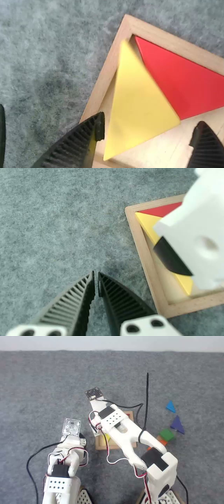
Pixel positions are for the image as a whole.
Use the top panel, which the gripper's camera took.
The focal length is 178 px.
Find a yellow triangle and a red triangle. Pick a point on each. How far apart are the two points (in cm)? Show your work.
Yellow triangle: at (139, 107), depth: about 13.3 cm
Red triangle: at (187, 83), depth: about 12.9 cm
Difference in the image plane: about 3.8 cm
Depth difference = 13.3 - 12.9 = 0.4 cm
Straight-line distance = sqrt(difference in the image plane^2 + depth difference^2) = sqrt(3.8^2 + 0.4^2) = 3.8 cm
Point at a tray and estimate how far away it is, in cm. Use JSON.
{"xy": [108, 71], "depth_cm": 13.3}
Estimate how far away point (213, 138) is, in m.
0.10
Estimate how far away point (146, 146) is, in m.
0.15
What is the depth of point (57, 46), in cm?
14.0
